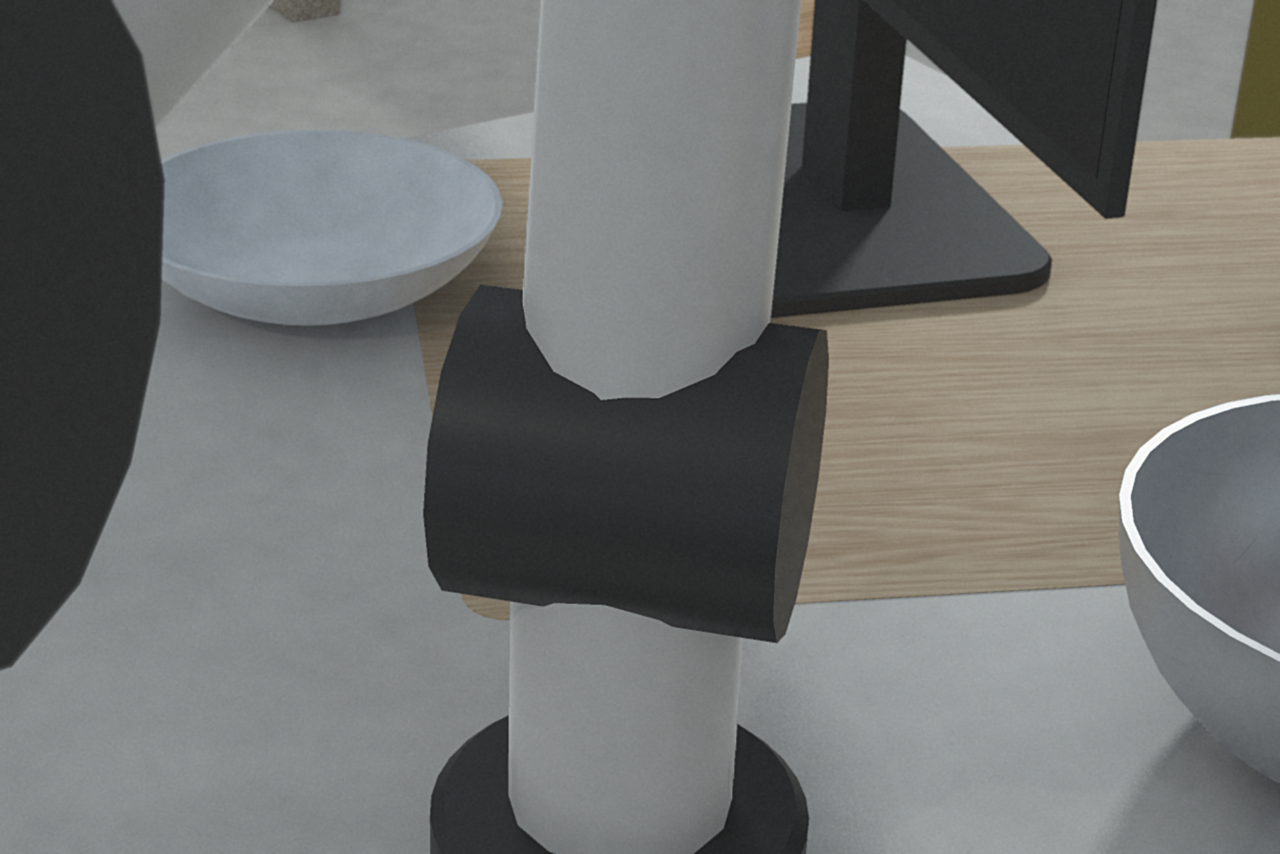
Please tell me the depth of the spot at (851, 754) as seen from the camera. Roughly 73.4 centimeters.
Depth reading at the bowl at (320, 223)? Roughly 105.4 centimeters.
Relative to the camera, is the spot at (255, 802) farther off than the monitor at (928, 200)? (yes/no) No.
